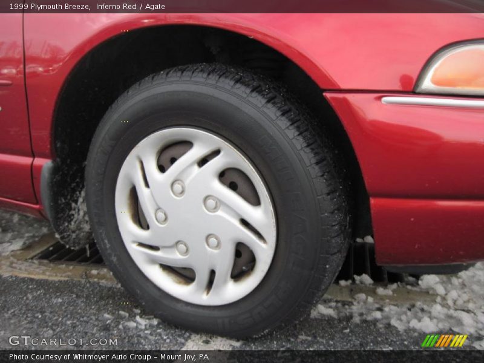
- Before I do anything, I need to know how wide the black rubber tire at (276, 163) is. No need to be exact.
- 0.6 m
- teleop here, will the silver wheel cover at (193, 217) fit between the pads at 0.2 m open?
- Nope
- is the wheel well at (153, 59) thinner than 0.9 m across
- Yep
